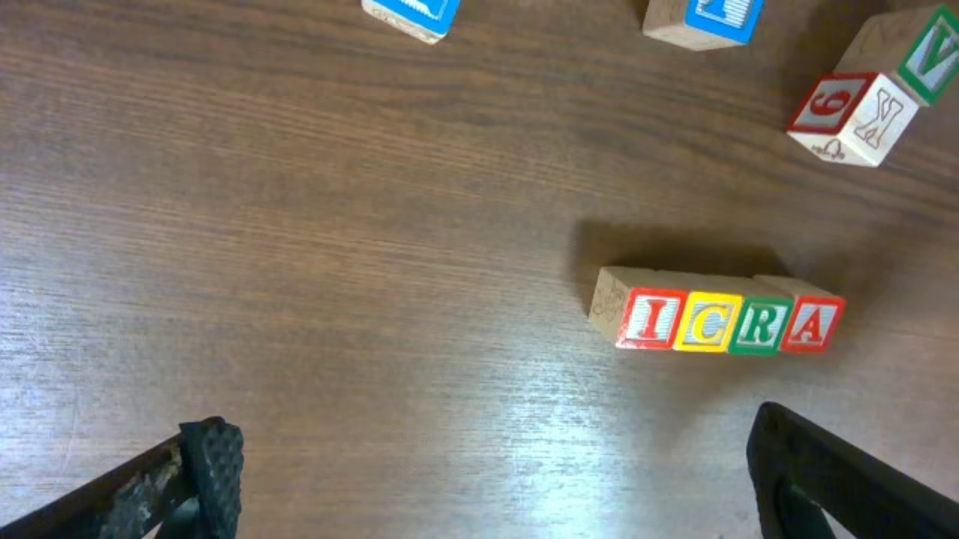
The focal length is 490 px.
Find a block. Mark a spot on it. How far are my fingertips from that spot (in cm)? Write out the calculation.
Where the fingertips would meet: at (475, 442), depth ≈ 9.5 cm
Block: at (857, 111), depth ≈ 20.6 cm
Ahead = object depth - fingertip depth = 20.6 - 9.5 = 11.1 cm
Right of the fingertips ≈ 16.3 cm
Down from the fingertips ≈ -10.2 cm
Total distance = sqrt(ahead^2 + right^2 + down^2) = sqrt(11.1^2 + 16.3^2 + (-10.2)^2) = 22.2 cm
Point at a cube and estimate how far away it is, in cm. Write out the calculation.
Pixel: (700, 24)
Edge pixels: (643, 25), (755, 25)
Span in pixels = 755 - 643 = 112 px
Physical span ≈ 4.2 cm
Depth = focal length * physical span / span in pixels = 490 * 4.2 / 112 = 18.4 cm
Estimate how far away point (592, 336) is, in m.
0.251
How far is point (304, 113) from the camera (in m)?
0.188
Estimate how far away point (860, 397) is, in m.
0.311
